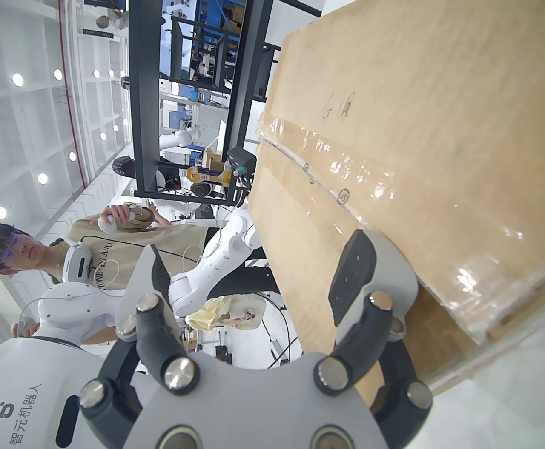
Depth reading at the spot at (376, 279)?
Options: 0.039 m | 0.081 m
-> 0.081 m
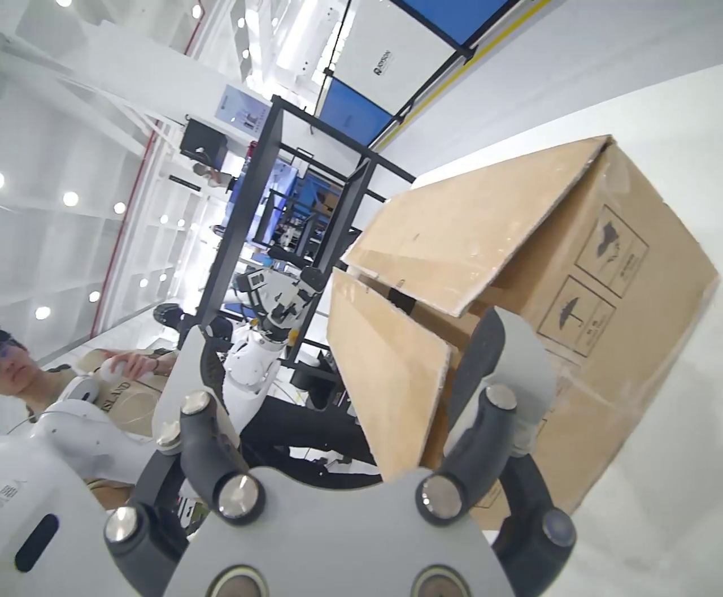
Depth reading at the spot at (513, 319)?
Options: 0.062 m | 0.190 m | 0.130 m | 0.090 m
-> 0.090 m
